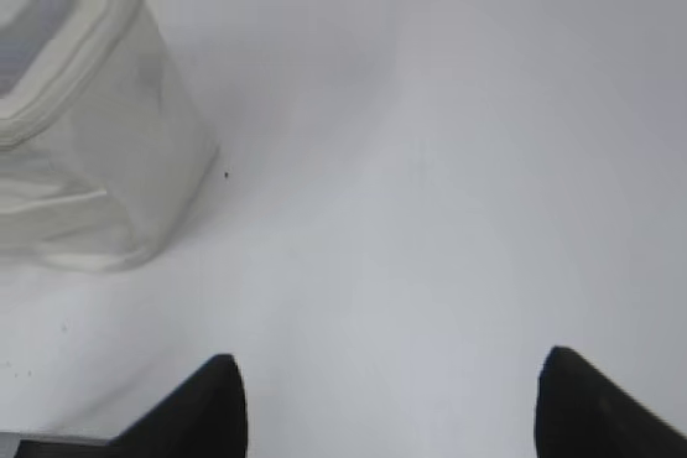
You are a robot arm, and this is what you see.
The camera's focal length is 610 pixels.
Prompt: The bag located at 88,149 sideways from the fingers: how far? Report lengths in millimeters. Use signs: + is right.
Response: -158

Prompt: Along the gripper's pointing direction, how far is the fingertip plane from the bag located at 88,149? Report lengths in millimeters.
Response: 230

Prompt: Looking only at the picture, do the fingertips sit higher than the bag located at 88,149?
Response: no

